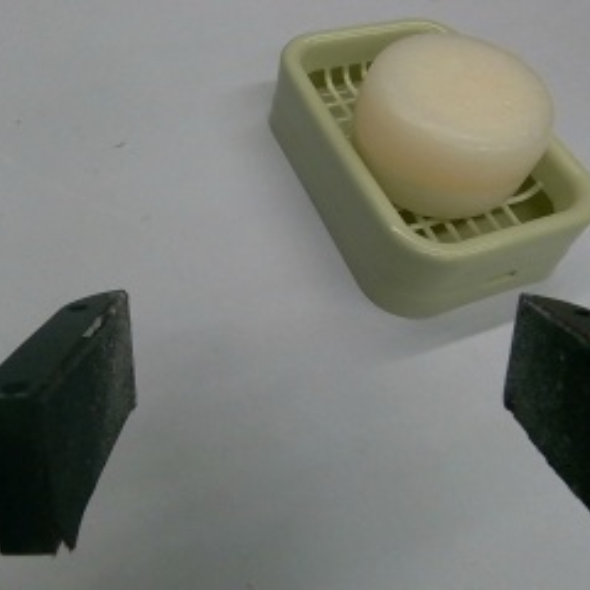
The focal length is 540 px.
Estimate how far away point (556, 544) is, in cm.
15.3
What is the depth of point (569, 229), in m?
0.18
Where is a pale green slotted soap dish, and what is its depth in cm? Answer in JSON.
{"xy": [428, 264], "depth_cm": 16.7}
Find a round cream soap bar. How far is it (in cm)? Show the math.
Position in the image: (453, 109)
Edge pixels: (364, 84), (531, 167)
Apparent span = sqrt((531 - 364)**2 + (167 - 84)**2) = 186 px
Real span ~ 6.1 cm
Depth = focal length * real span / apparent span = 540 * 6.1 / 186 = 17.7 cm
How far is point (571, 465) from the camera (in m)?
0.08
